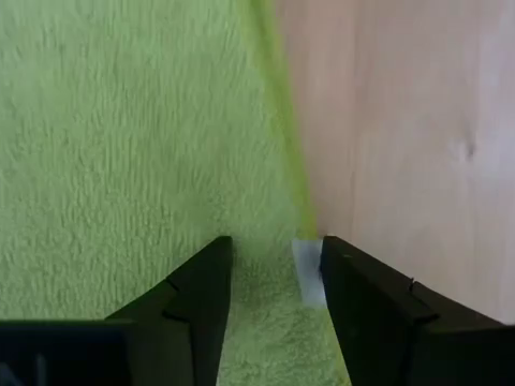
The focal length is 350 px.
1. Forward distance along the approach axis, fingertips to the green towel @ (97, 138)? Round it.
That'd be 1 cm.
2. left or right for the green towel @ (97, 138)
I'm going with left.
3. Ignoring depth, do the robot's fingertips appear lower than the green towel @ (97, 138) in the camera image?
Yes.
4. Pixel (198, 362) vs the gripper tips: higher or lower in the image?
Pixel (198, 362) is lower in the image.
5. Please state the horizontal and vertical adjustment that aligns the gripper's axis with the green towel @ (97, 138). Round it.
You'd move 6 cm left and 4 cm up.
